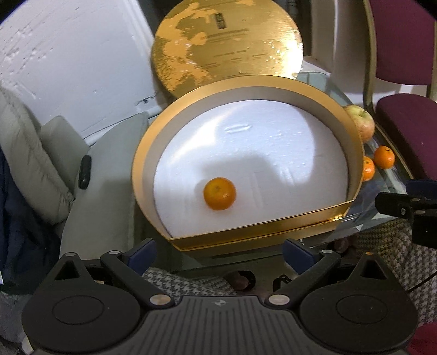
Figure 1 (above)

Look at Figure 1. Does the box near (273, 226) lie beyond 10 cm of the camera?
yes
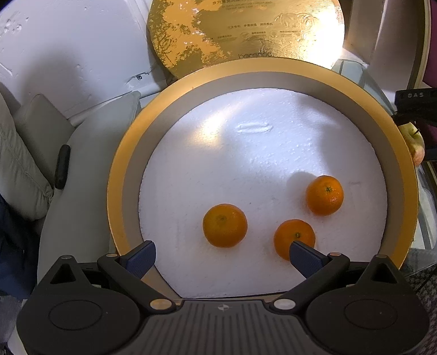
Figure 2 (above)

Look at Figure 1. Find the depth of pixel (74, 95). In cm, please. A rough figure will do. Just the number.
44
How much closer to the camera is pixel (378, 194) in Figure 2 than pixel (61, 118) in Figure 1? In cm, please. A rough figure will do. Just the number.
26
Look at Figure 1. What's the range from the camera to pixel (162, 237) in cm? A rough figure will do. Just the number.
37
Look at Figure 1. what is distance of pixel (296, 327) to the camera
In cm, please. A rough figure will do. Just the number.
4
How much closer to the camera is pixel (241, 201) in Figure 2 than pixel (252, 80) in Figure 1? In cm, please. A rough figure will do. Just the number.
13
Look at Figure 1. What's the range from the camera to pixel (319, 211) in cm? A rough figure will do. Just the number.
21
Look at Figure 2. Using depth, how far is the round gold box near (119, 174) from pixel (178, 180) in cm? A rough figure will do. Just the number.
8
